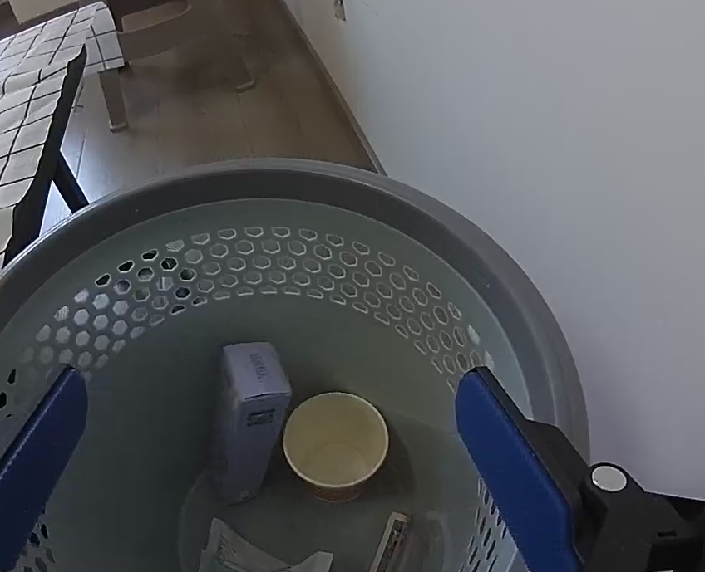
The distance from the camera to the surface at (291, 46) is 48 inches.
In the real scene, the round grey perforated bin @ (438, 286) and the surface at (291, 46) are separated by 47 inches, point to point.
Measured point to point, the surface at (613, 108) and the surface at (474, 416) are 9 inches apart.
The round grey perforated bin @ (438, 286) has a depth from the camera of 9 inches.
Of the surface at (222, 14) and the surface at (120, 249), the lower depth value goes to the surface at (120, 249).
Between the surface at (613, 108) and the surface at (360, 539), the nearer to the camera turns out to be the surface at (613, 108).
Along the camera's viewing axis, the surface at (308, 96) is 42 inches out.
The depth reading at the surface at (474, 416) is 4 inches.
